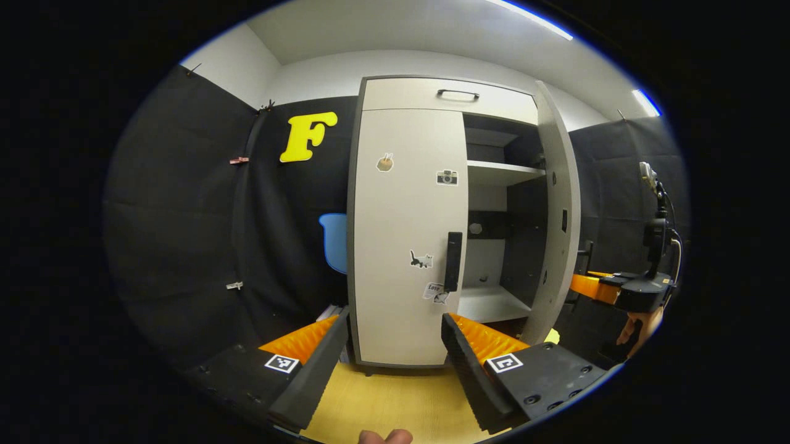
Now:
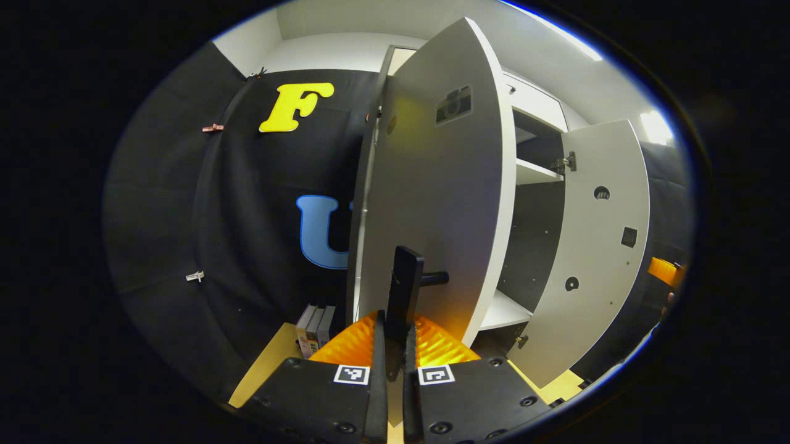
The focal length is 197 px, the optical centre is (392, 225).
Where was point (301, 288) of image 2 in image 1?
[326, 292]
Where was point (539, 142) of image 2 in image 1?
[524, 140]
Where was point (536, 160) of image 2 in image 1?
[521, 159]
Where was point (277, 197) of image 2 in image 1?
[303, 216]
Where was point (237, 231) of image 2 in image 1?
[270, 246]
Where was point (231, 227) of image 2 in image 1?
[265, 242]
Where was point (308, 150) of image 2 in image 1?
[324, 175]
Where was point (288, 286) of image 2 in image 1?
[316, 290]
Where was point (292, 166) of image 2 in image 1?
[312, 190]
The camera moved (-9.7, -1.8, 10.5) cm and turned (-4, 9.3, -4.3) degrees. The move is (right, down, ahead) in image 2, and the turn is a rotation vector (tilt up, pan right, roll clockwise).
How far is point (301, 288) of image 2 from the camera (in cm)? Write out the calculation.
In image 1: (326, 292)
Lens distortion: too large to triangulate
Depth by eye ≈ 67.7 cm
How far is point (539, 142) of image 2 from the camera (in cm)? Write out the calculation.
In image 1: (524, 140)
Lens distortion: too large to triangulate
Depth by eye ≈ 42.8 cm
